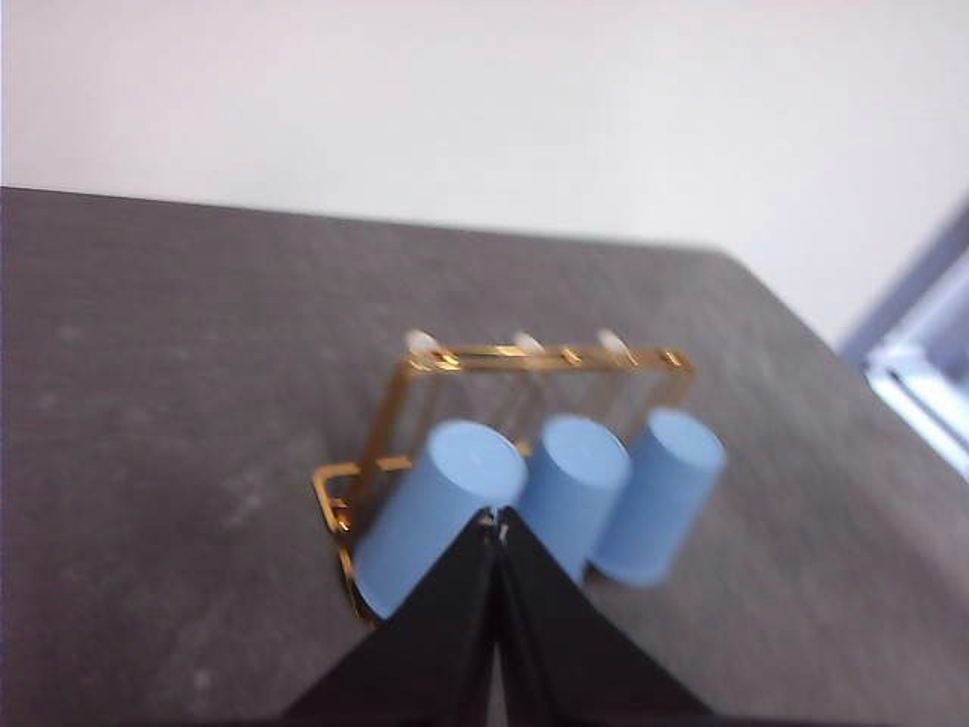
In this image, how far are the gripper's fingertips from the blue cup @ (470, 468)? ~25.1 centimetres
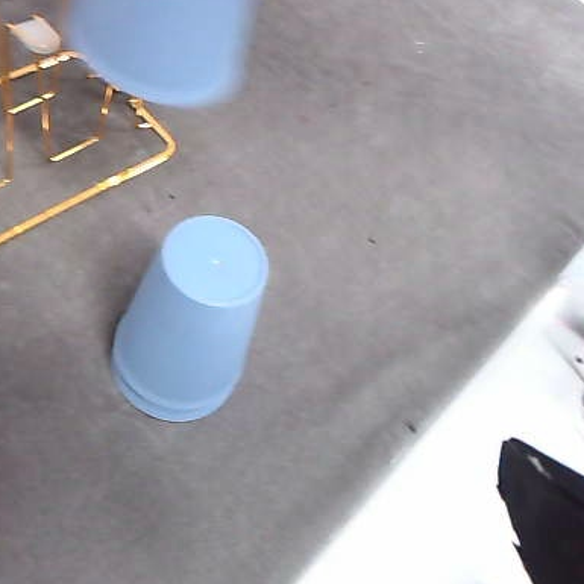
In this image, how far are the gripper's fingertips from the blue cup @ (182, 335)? ~25.1 centimetres
